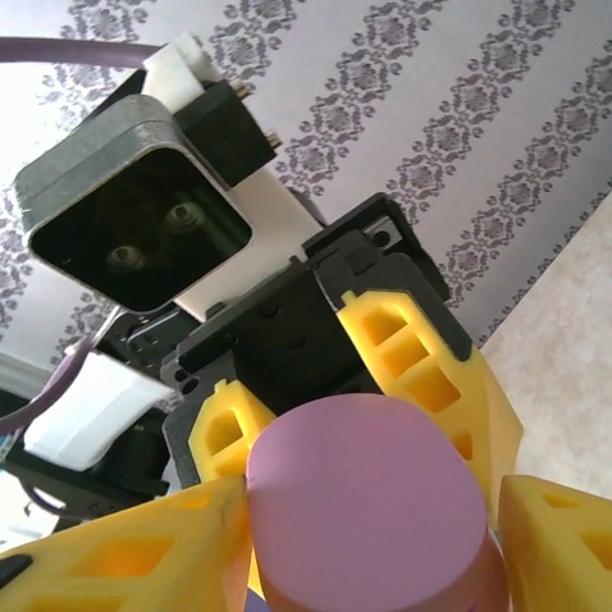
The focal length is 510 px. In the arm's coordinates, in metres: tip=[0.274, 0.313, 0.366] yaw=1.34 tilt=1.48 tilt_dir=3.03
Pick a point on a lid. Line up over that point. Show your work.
Lid: at (365, 498)
Going straight down, the gripper lands at: (380, 500)
Offset right in the image ≈ 0.004 m
Offset up in the image ≈ -0.005 m
Image right, in the arm's axes = (cos(yaw), sin(yaw)) = (cos(1.34), sin(1.34)) = (0.229, 0.973)
Image up, in the arm's axes = (-sin(yaw), cos(yaw)) = (-0.973, 0.229)
Move = offset right · image right + offset up · image up = 0.004 · (0.229, 0.973) + (-0.005) · (-0.973, 0.229) = (0.006, 0.003) m
Target = tip + move = (0.274, 0.313) + (0.006, 0.003) = (0.280, 0.316) m
Distance to move = √(0.006² + 0.003²) = 0.007 m
Lined up to begin with (within 0.02 m)? 0.007 < 0.02, so yes
